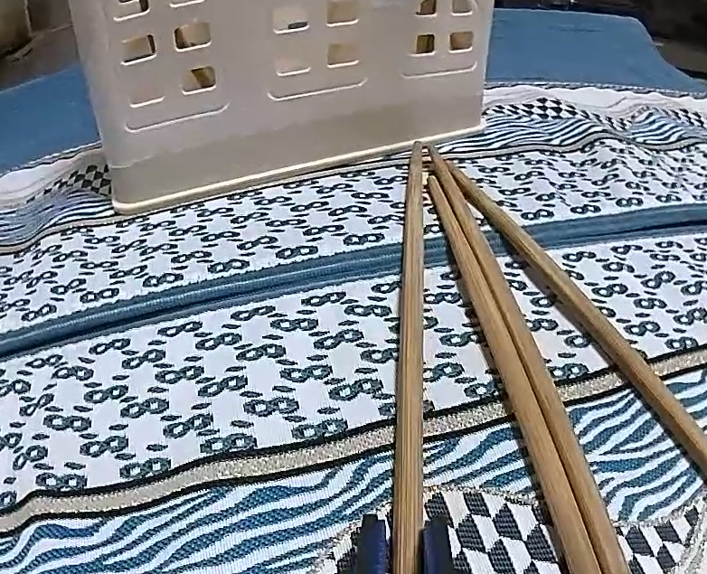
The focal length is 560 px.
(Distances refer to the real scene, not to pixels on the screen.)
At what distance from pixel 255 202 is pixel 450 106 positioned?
0.361 feet

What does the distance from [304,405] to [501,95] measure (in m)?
0.262

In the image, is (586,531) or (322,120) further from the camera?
(322,120)

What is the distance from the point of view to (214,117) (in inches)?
8.86

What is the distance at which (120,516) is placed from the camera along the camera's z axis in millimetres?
128

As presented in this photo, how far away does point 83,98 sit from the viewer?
0.359 m

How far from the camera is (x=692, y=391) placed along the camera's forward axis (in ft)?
0.501

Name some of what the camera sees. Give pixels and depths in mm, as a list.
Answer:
- patterned cloth (39, 385): 162 mm
- cream utensil holder (291, 23): 211 mm

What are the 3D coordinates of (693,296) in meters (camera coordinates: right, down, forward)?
(0.128, -0.001, 0.184)

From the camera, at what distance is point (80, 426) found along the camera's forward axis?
0.149 metres

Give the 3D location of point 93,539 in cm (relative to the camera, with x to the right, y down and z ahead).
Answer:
(-6.9, 6.1, 12.1)

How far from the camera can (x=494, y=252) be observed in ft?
0.672

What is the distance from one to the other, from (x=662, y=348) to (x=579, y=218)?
7.2 cm

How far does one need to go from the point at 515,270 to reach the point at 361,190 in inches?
3.02

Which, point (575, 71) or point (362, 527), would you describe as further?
point (575, 71)

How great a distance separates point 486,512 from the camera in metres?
0.126

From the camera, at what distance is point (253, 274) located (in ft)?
0.636
